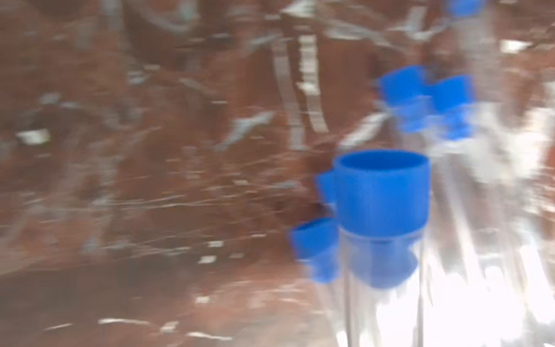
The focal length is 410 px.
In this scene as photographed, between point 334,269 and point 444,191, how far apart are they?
5.1 centimetres

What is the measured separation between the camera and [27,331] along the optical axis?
0.550 feet

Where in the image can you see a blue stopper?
(381,193)

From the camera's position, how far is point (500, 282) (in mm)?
151

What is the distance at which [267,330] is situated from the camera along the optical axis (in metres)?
0.161

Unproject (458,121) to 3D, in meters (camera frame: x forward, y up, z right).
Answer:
(0.142, 0.018, 0.066)

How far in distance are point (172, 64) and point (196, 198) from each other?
0.142 feet

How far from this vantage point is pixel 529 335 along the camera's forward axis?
0.495 feet

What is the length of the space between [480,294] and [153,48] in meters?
0.147

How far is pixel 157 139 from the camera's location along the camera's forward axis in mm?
161

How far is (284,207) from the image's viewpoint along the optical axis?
159 mm

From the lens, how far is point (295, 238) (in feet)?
0.485

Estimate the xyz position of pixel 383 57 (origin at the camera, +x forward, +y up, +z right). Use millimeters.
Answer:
(153, 40, 40)

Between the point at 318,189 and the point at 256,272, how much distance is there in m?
0.037

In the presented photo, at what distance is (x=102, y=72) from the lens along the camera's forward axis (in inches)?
6.37
